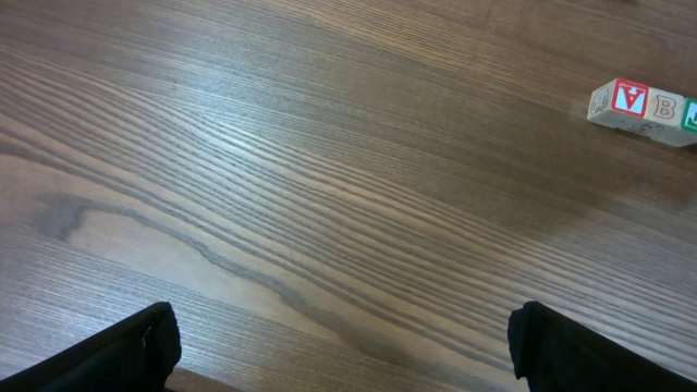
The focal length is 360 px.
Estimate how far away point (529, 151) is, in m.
0.327
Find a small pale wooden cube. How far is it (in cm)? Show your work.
Position in the image: (621, 98)
Opposite edges: (615, 128), (626, 80)
Size in pixels = √((626 − 615)² + (128 − 80)²) = 49 px
Physical size ≈ 4.2 cm
Depth = focal length × physical size ÷ size in pixels = 360 × 4.2 ÷ 49 = 30.9 cm
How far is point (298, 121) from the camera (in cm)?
33.0
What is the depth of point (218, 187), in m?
0.324
